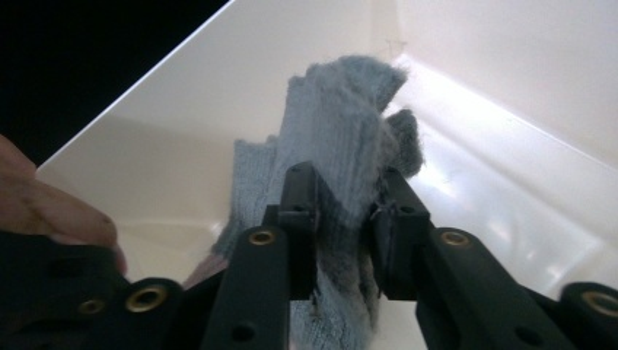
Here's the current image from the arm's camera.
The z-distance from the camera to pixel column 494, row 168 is 0.226 meters.
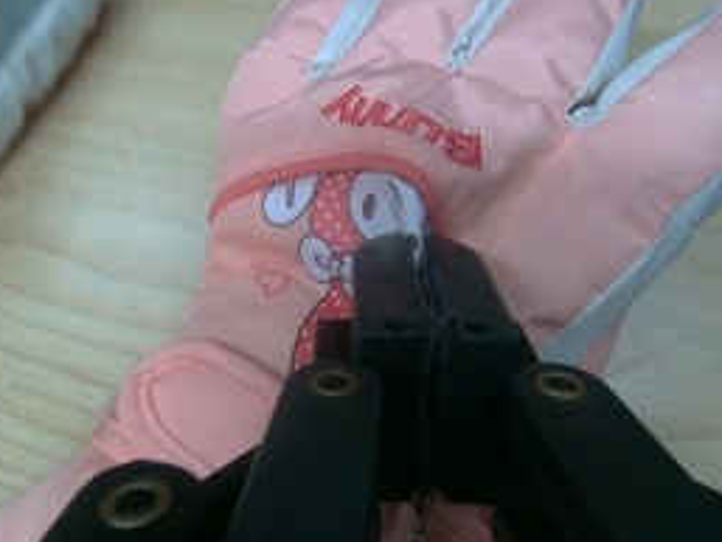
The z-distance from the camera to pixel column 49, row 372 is 0.157 meters.
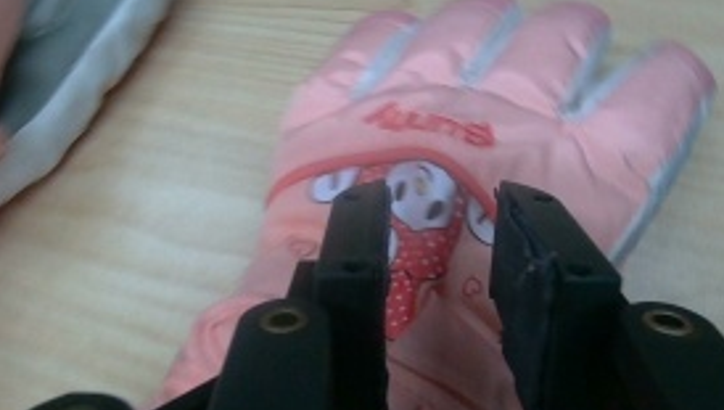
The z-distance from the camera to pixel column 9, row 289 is 0.172 meters.
